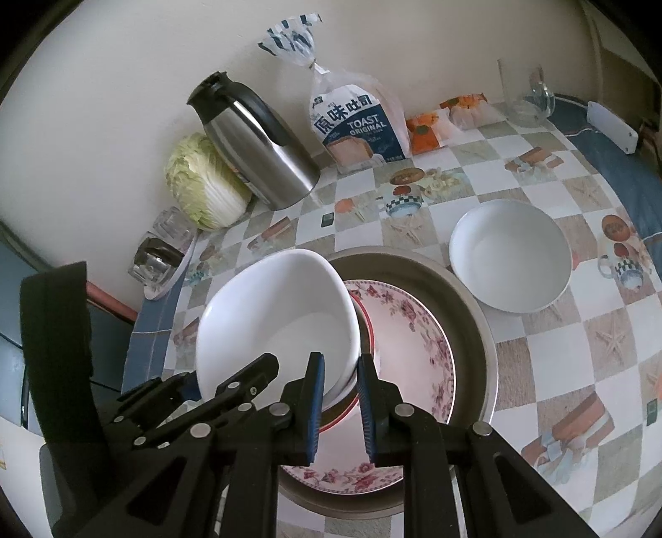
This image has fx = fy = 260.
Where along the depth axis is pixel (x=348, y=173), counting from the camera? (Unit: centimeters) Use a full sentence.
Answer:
The distance between the camera and pixel (x=348, y=173) comes out to 42.3 cm.
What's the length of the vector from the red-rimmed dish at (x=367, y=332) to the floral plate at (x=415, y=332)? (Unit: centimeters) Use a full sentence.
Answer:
As the crow flies, the red-rimmed dish at (x=367, y=332) to the floral plate at (x=415, y=332) is 4.9 cm.
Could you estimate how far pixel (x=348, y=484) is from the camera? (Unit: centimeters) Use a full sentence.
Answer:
The distance between the lens and pixel (x=348, y=484) is 14.0 cm.
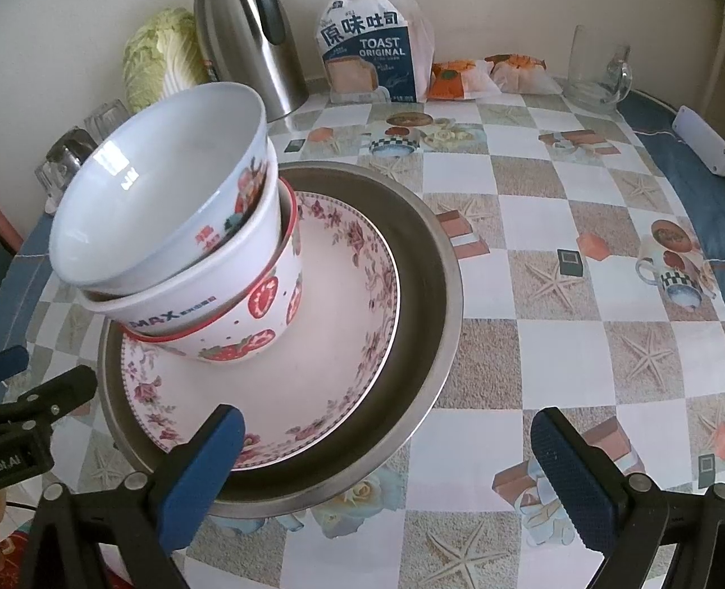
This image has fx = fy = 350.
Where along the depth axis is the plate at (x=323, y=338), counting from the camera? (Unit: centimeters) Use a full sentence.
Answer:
The distance between the camera and the plate at (x=323, y=338) comes out to 20.0 cm.
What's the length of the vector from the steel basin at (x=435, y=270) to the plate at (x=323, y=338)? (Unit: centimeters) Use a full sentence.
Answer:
As the crow flies, the steel basin at (x=435, y=270) to the plate at (x=323, y=338) is 7.6 cm.
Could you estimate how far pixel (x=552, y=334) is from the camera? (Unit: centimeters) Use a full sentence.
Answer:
The distance between the lens and pixel (x=552, y=334) is 20.3 cm.
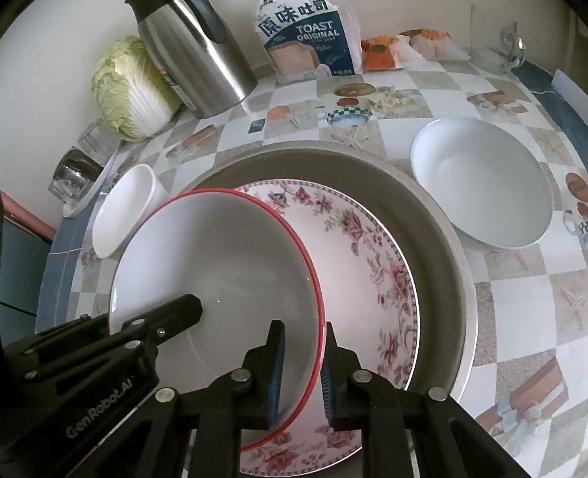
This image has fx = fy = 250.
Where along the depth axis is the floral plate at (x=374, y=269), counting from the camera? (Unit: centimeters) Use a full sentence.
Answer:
The distance between the camera and the floral plate at (x=374, y=269) comes out to 13.3 cm.
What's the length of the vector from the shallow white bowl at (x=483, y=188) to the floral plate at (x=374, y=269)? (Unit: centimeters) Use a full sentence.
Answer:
As the crow flies, the shallow white bowl at (x=483, y=188) to the floral plate at (x=374, y=269) is 11.8 cm.
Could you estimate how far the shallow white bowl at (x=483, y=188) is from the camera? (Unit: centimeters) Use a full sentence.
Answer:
The distance between the lens and the shallow white bowl at (x=483, y=188) is 14.9 cm.
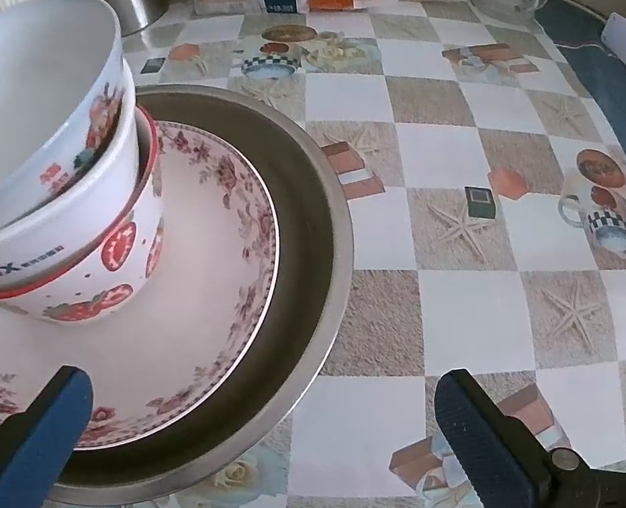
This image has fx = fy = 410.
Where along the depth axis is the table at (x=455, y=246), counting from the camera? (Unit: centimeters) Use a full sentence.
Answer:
The distance between the camera and the table at (x=455, y=246) comes out to 24.1 cm.
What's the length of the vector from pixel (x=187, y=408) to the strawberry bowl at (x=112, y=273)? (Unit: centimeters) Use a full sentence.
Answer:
As the crow flies, pixel (x=187, y=408) to the strawberry bowl at (x=112, y=273) is 6.0 cm.
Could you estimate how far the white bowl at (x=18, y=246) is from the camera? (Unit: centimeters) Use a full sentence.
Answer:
The distance between the lens and the white bowl at (x=18, y=246) is 10.0 cm.
